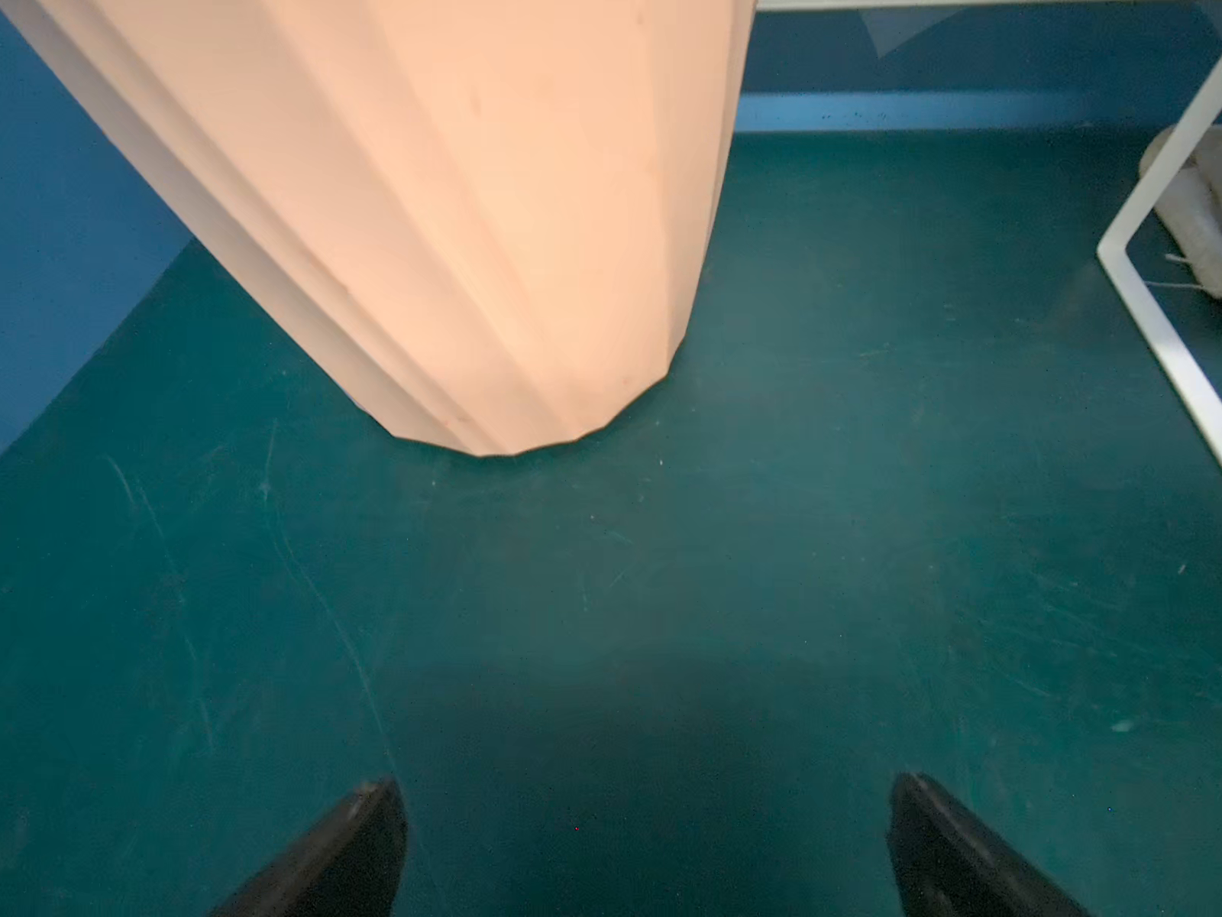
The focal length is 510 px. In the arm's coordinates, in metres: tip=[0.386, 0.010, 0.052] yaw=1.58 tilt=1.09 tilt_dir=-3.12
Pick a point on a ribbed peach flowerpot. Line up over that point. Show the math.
Ribbed peach flowerpot: pixel (434, 198)
Where the gripper would land: (651, 797)
Error right in the image ≈ -0.036 m
Error up in the image ≈ 0.077 m
Image right, in the arm's axes = (cos(yaw), sin(yaw)) = (cos(1.58), sin(1.58)) = (-0.009, 1.000)
Image up, in the arm's axes = (-sin(yaw), cos(yaw)) = (-1.000, -0.009)
Move = error right × image right + error up × image up = -0.036 × (-0.009, 1.000) + 0.077 × (-1.000, -0.009) = (-0.077, -0.037) m
New position = tip + move = (0.386, 0.010) + (-0.077, -0.037) = (0.309, -0.027) m
Length of the move = √((-0.077)² + (-0.037)²) = 0.085 m
Lined up before moving (within 0.02 m)? 0.085 ≥ 0.02, so no
